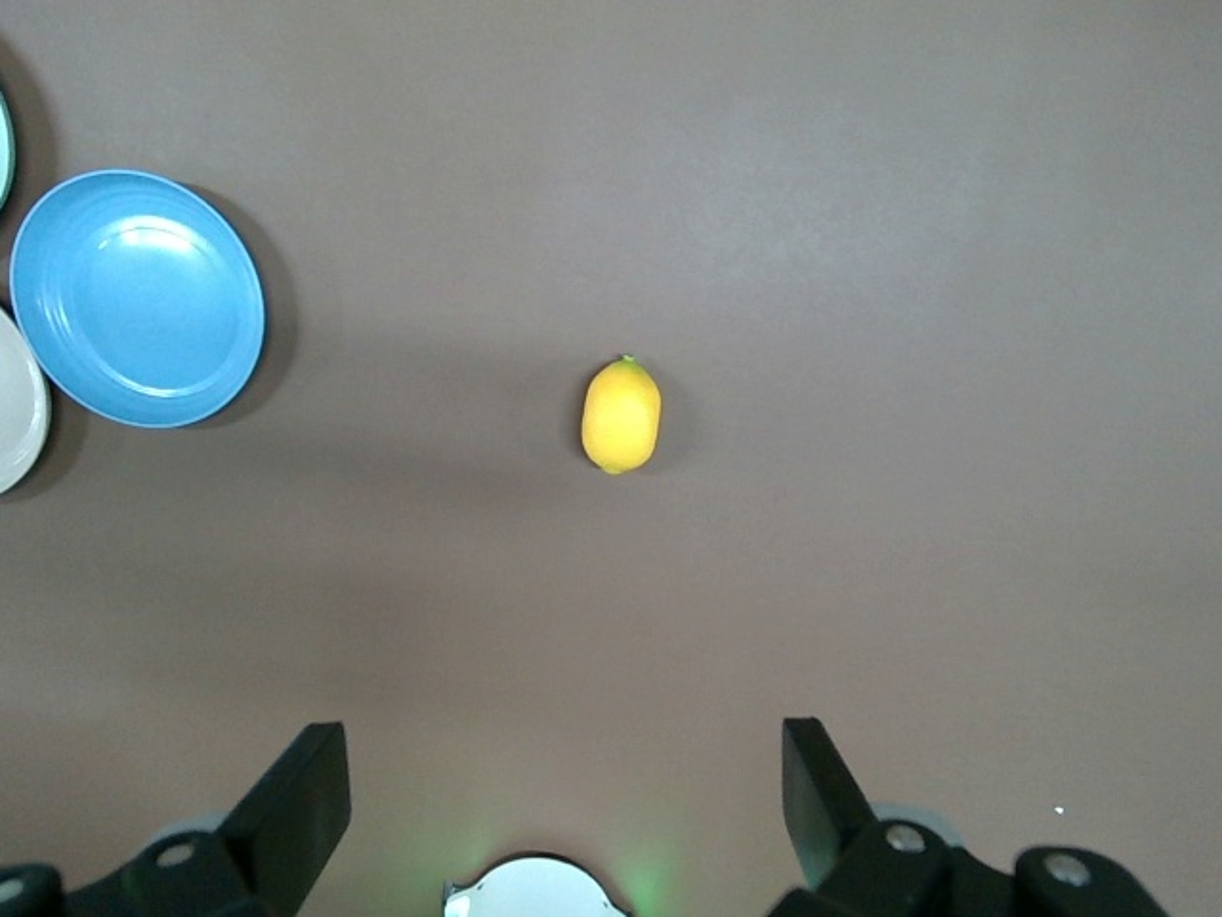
[request] longest dimension the lemon at (621,413)
[reply] close to 8.9 centimetres
[request] Camera distance of the lemon at (621,413)?
[reply] It's 55.3 centimetres away.
[request] Estimate the distance that separates the blue plate at (134,295) and the lemon at (621,413).
[reply] roughly 40.9 centimetres
[request] The lemon at (621,413) — how wide is it in reality?
[reply] Just about 6.2 centimetres.
[request] How much distance separates the camera from the blue plate at (134,295)?
[reply] Maybe 59.4 centimetres.
